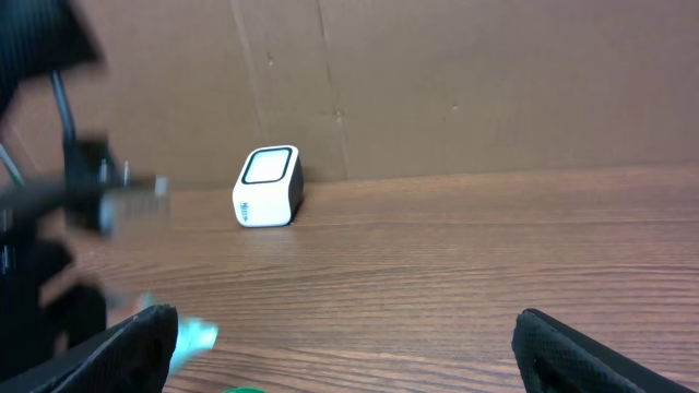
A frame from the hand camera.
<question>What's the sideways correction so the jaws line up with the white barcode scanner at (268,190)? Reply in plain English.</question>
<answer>In the left-right direction, the white barcode scanner at (268,190) is displaced from the claw by 11.6 centimetres to the left.</answer>
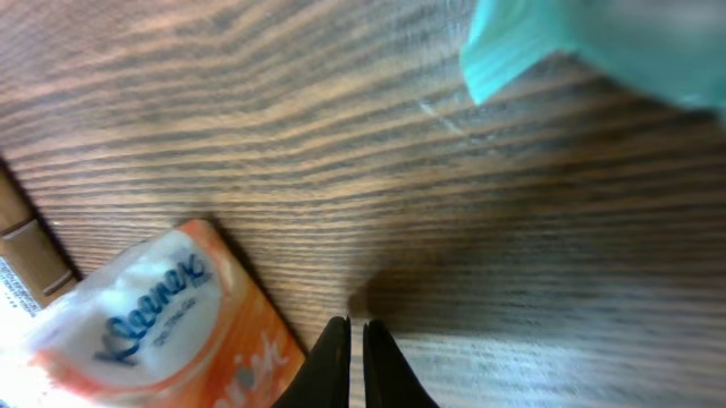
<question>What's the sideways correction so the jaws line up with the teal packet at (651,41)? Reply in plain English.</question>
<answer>In the left-right direction, the teal packet at (651,41) is displaced from the claw by 3.8 centimetres to the right.</answer>
